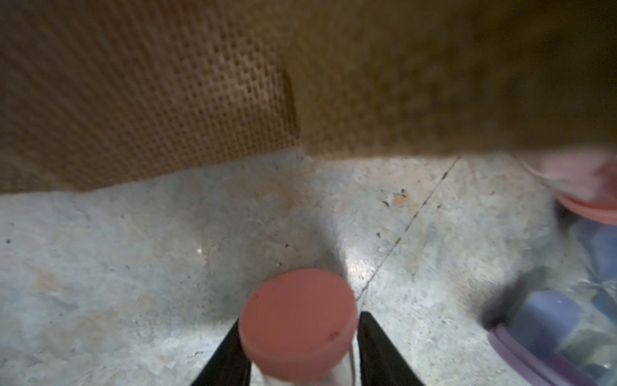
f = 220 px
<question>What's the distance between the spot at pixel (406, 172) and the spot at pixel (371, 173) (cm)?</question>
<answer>1.6 centimeters</answer>
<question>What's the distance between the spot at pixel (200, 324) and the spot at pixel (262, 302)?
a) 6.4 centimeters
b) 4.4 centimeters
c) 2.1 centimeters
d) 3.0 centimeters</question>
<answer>b</answer>
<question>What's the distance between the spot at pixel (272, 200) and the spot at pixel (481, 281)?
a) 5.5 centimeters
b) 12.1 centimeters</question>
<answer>b</answer>
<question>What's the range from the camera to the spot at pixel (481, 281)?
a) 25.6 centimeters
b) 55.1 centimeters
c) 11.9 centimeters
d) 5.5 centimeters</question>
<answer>c</answer>
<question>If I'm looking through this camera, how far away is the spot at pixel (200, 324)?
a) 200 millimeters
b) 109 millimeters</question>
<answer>b</answer>
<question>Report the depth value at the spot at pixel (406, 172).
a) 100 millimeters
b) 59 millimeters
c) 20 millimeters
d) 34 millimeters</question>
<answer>a</answer>
